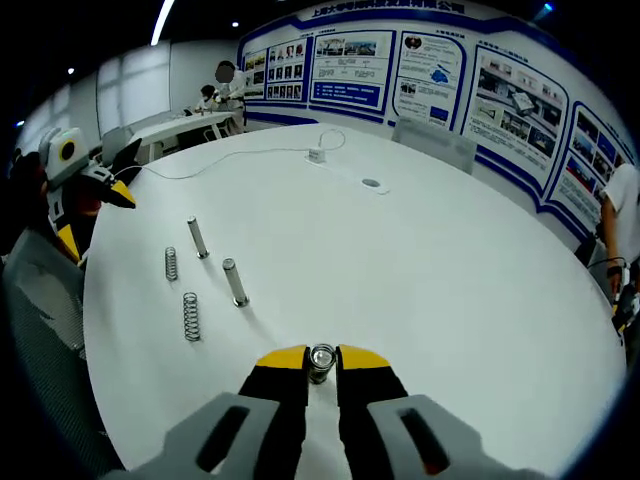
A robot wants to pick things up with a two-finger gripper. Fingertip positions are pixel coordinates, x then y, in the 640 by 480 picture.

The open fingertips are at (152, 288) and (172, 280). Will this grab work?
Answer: No

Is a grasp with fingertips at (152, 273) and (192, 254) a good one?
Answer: No

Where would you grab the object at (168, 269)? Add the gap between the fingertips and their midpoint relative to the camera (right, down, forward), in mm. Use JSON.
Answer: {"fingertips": [[160, 268], [184, 259]], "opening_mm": 37, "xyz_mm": [-196, 21, 223]}

